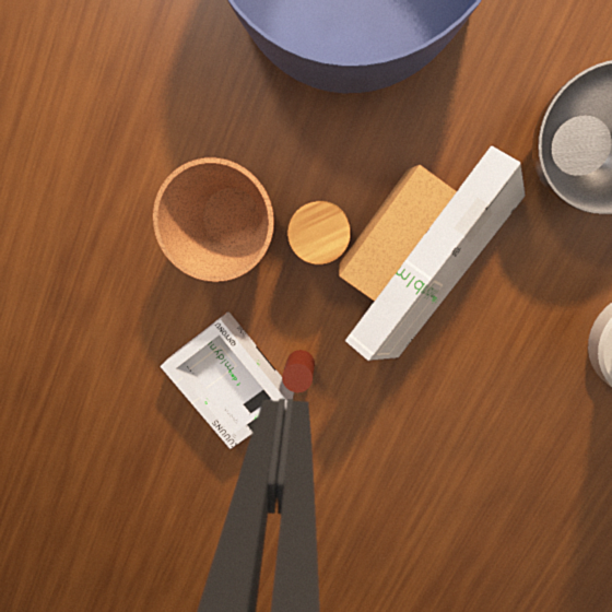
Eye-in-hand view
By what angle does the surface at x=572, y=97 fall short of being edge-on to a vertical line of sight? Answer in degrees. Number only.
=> 39
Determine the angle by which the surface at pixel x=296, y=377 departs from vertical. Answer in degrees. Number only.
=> 90
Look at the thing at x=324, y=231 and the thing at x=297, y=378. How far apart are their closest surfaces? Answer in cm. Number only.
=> 8.3
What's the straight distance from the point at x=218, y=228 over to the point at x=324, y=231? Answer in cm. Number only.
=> 10.1
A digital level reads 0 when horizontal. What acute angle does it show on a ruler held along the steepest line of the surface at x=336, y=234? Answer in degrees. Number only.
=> 0
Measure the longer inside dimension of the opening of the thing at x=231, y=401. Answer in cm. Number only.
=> 7.4
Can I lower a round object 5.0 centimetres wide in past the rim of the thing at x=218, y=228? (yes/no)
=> yes
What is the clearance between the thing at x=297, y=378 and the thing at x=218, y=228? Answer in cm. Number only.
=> 8.7
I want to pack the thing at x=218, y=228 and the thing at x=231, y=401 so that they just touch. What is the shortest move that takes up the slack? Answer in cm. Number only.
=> 4.4
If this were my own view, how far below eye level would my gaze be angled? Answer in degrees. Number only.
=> 77
